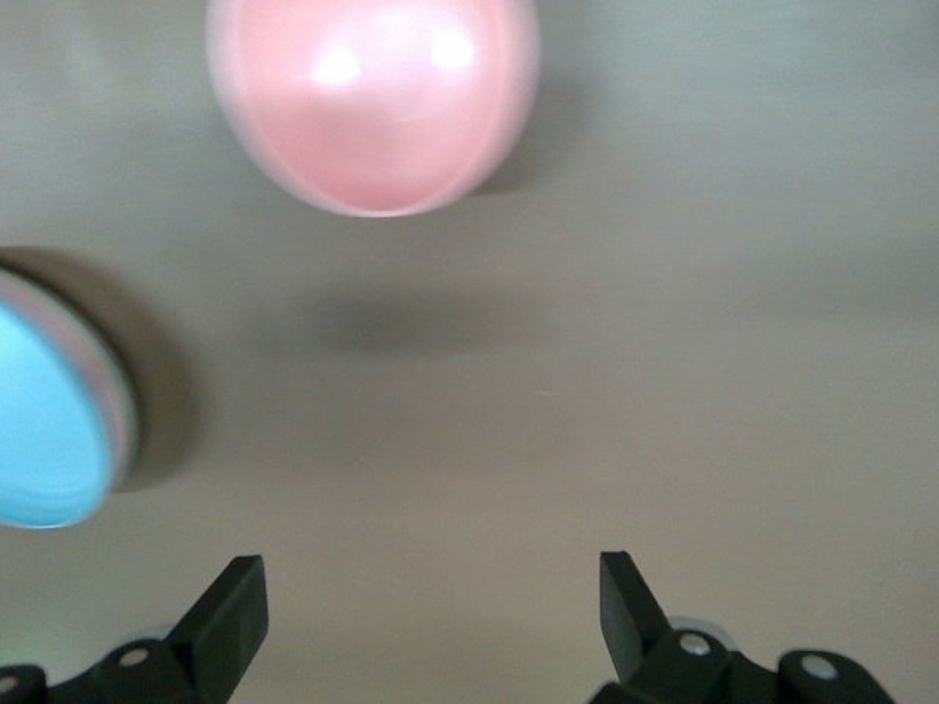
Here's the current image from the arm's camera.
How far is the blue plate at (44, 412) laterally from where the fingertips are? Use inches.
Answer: left 11.2 in
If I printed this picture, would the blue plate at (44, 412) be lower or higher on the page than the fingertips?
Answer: higher
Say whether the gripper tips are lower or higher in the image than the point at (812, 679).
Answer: higher
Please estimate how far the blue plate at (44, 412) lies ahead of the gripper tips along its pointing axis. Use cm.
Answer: 23.0 cm
